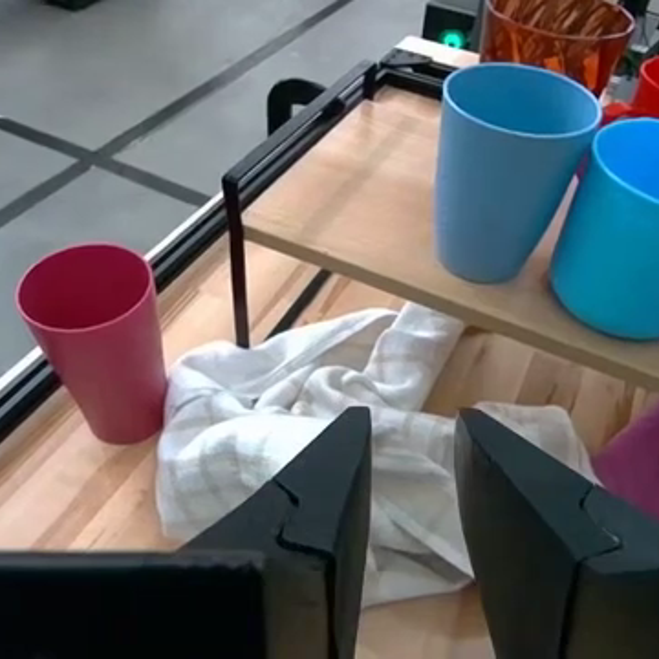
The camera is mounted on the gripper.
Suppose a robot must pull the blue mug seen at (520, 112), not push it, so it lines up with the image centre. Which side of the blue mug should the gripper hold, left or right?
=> Left.
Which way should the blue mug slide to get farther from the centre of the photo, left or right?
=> Right.
